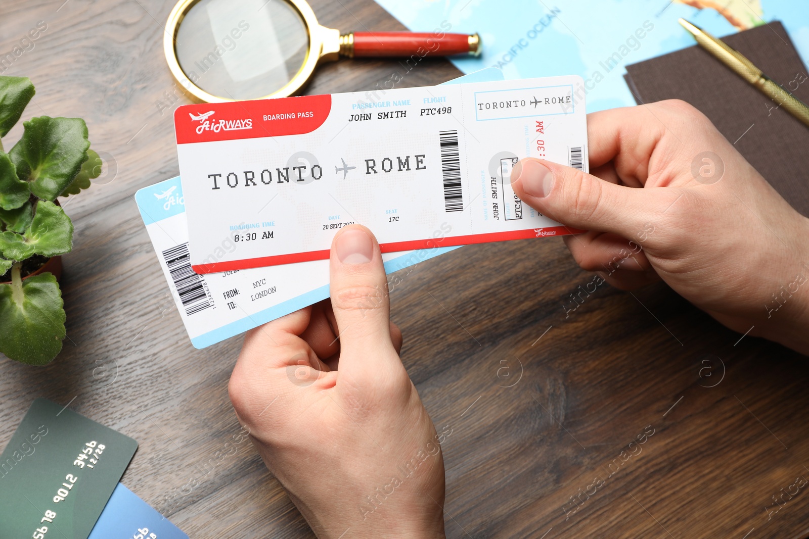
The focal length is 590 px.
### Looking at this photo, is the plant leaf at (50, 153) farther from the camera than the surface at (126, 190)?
nope

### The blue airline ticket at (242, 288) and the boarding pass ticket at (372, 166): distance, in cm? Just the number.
9.1

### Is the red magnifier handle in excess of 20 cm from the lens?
yep

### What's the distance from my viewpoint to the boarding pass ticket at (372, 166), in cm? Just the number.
29.9

